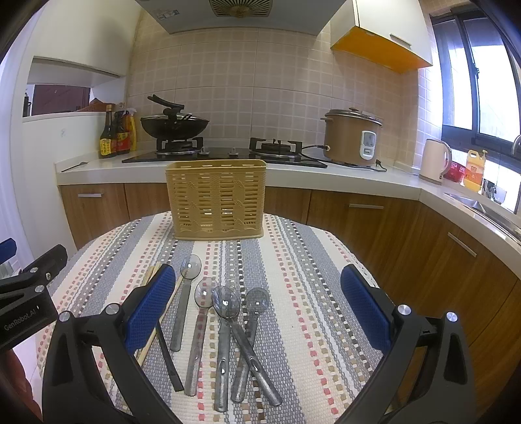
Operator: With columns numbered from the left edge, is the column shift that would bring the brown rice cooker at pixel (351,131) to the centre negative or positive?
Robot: negative
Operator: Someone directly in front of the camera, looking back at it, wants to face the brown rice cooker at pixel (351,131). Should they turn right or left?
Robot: left
